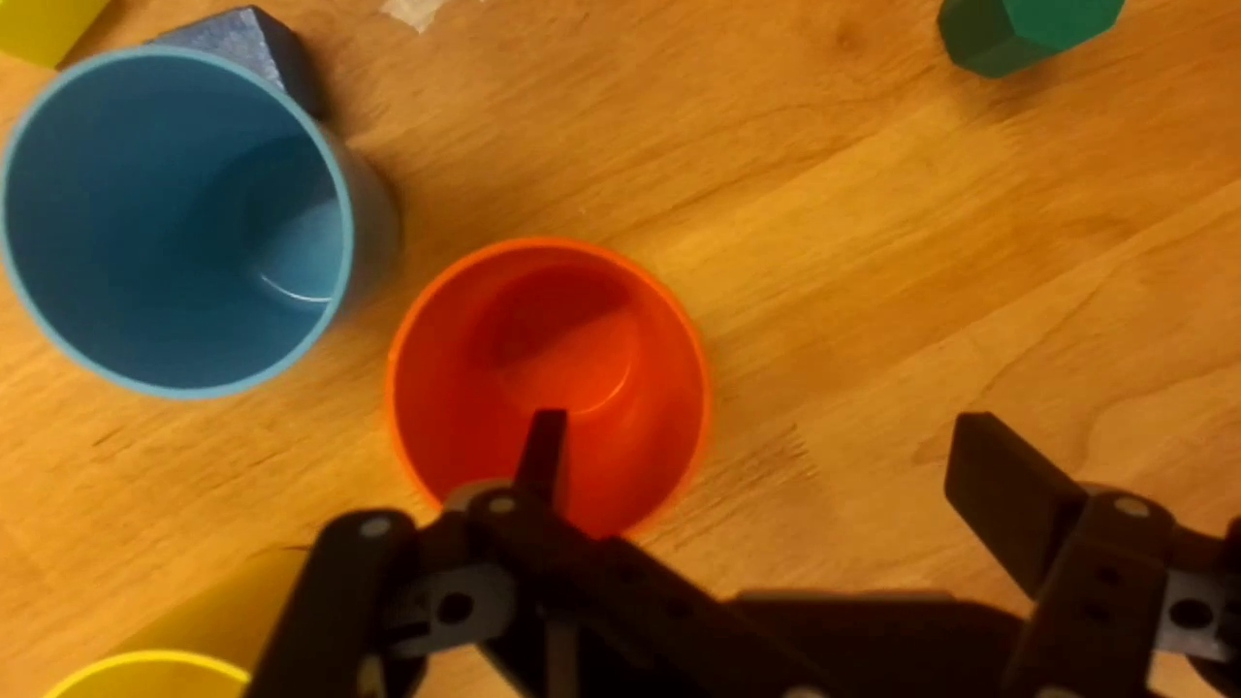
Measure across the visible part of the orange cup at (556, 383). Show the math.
Actual size ≈ 7.7 cm
Endpoints: (390, 353), (710, 411)
Apparent size = sqrt((710 - 390)^2 + (411 - 353)^2) = 325 px
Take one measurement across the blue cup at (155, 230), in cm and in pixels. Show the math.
Actual size ≈ 7.9 cm
Endpoints: (24, 304), (330, 134)
Apparent size = sqrt((330 - 24)^2 + (304 - 134)^2) = 350 px
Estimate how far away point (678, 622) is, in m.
0.082
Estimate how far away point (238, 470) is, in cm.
25.4
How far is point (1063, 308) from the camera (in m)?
0.256
